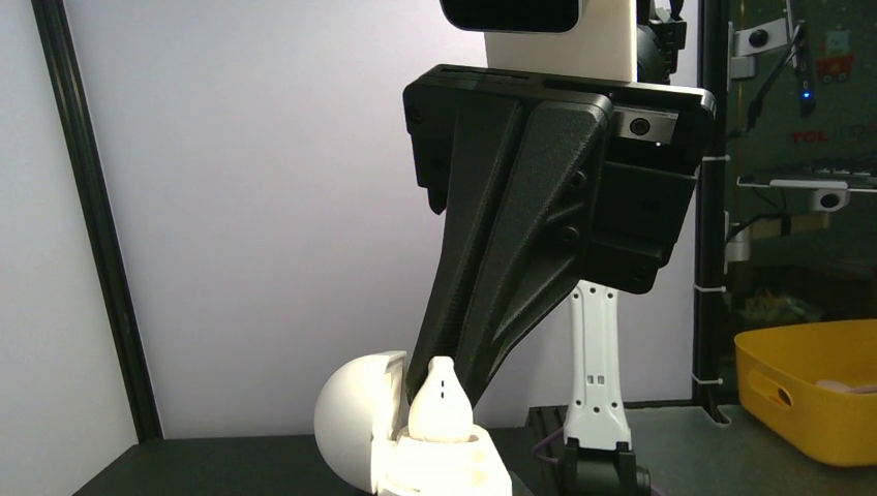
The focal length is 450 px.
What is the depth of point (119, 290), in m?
0.793
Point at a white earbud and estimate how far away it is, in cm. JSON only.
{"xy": [440, 415], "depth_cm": 11.0}
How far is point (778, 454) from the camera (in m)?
0.625
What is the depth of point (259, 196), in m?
0.764
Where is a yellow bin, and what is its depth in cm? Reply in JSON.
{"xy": [795, 355], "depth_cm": 74.6}
